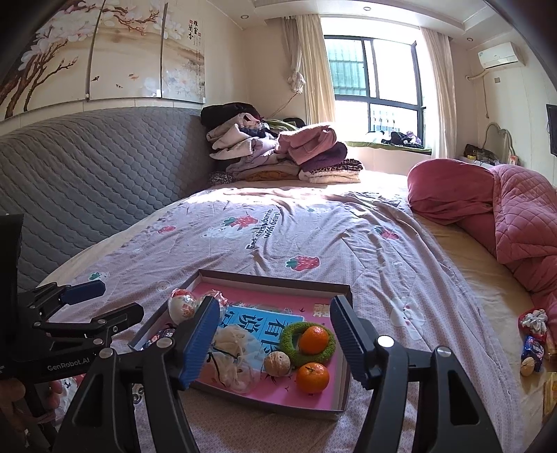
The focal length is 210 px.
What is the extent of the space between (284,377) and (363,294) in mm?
211

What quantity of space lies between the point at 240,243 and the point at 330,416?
1.492 ft

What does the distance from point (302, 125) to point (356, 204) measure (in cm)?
213.1

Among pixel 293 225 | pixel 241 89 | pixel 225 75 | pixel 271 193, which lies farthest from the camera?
pixel 241 89

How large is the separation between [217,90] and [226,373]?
7.647 ft

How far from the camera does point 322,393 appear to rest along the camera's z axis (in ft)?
0.66

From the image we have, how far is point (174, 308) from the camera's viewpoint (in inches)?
11.64

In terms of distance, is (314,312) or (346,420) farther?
(314,312)

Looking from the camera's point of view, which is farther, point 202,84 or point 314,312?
point 202,84

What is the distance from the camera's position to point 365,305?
0.34 meters

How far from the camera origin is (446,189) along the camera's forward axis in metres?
0.56

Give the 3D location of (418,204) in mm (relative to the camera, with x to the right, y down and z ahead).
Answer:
(537, -149, 670)

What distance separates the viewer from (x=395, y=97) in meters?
2.37

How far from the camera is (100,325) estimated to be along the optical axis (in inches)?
4.18

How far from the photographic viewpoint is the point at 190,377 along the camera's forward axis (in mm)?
67

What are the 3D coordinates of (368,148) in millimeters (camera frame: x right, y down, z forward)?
(1184, -1227, 2388)

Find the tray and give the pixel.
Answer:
(279, 277)

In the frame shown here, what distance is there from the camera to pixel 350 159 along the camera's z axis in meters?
1.17
